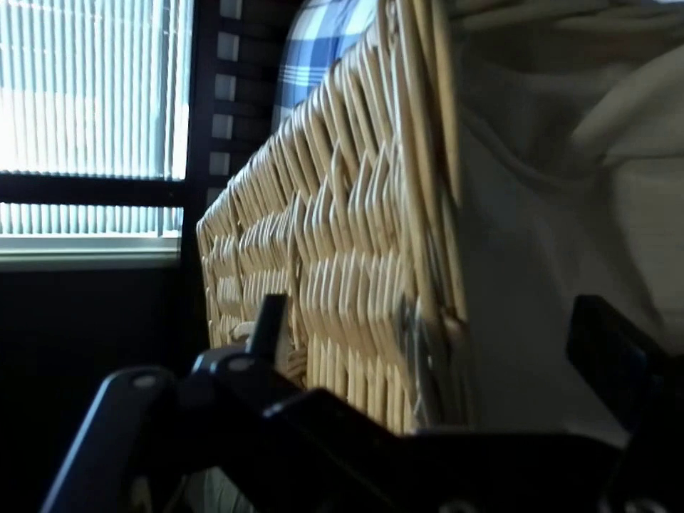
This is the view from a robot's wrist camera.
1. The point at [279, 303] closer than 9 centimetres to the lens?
no
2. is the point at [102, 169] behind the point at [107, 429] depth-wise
yes
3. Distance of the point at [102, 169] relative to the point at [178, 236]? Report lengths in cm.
28 centimetres
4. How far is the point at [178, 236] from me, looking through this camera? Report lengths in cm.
153 centimetres
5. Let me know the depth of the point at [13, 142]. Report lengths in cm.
124 centimetres
